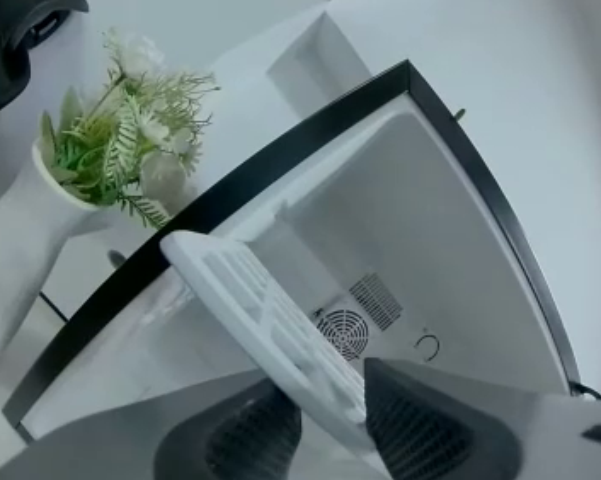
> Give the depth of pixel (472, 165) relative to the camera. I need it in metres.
0.153 metres or so.
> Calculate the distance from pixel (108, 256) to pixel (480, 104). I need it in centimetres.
~102.1 centimetres
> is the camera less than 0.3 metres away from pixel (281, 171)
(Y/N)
Y.
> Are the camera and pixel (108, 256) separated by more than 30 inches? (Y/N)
N.
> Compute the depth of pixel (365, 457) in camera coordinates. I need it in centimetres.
8.2 centimetres or so.
